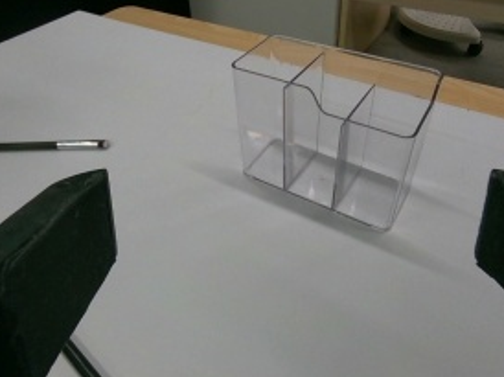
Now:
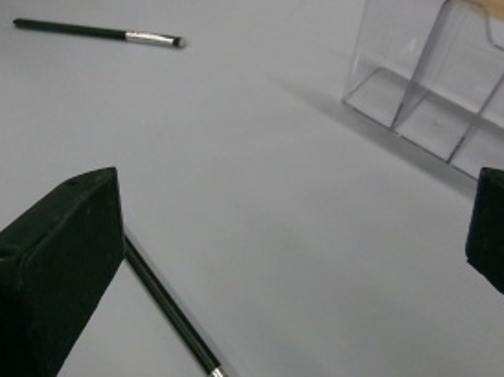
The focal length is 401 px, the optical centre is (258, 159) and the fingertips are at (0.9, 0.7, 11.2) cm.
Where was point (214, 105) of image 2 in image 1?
[134, 193]
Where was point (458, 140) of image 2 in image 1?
[333, 189]
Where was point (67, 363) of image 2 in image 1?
out of view
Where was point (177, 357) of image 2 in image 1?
out of view
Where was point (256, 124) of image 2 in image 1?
[171, 203]
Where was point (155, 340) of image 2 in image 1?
out of view
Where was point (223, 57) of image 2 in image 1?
[143, 151]
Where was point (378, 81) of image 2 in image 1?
[274, 151]
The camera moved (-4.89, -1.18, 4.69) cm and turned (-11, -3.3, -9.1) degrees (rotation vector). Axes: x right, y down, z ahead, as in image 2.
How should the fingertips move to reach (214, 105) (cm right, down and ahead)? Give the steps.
Same point in image 1: (134, 193)
Lens distortion: small
Without the rotation = (134, 193) rotated by (11, 3.3, 9.1) degrees = (160, 98)
Parallax in x = 160 - 214 = -54 px
Pixels from centre = 160 - 258 = -98 px
Depth = (focal length · move right - pixels from centre · move ahead) / parallax = (401 · (-4.89) - (-98) · 4.69) / (-54) = (-1960.89 - (-459.62)) / (-54) = -1501.27 / (-54) = 27.8 cm
Right of the camera = (x - centre x) · depth / focal length = (214 - 258) · 27.8 / 401 = -3.1 cm
Down from the camera = (y - centre y) · depth / focal length = (105 - 159) · 27.8 / 401 = -3.7 cm
Offset = (right, down, depth) - fingertips = (-3.1, -3.7, 27.8) - (0.9, 0.7, 11.2) = (-4.0, -4.4, 16.6) cm
Is that point where the fingertips would close? no
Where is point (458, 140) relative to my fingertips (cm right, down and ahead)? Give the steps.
Same point in image 1: (333, 189)
Lens distortion: small
Without the rotation = (333, 189) rotated by (11, 3.3, 9.1) degrees = (358, 125)
Parallax in x = 358 - 458 = -100 px
Pixels from centre = 358 - 258 = 100 px
Depth = (focal length · move right - pixels from centre · move ahead) / parallax = (401 · (-4.89) - 100 · 4.69) / (-100) = (-1960.89 - 469) / (-100) = -2429.89 / (-100) = 24.3 cm
Right of the camera = (x - centre x) · depth / focal length = (458 - 258) · 24.3 / 401 = 12.1 cm
Down from the camera = (y - centre y) · depth / focal length = (140 - 159) · 24.3 / 401 = -1.2 cm
Offset = (right, down, depth) - fingertips = (12.1, -1.2, 24.3) - (0.9, 0.7, 11.2) = (11.2, -1.9, 13.1) cm
Is that point where the fingertips would close? no
